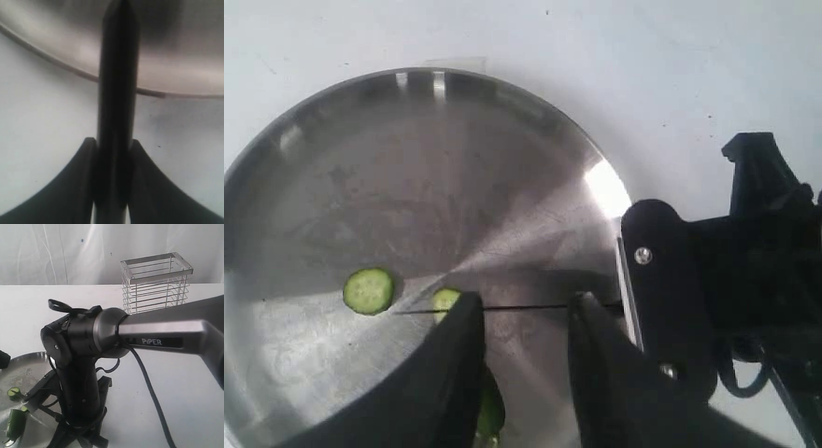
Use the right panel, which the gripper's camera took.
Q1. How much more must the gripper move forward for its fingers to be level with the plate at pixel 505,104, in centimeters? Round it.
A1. 22 centimeters

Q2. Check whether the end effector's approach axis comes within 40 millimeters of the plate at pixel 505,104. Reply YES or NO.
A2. YES

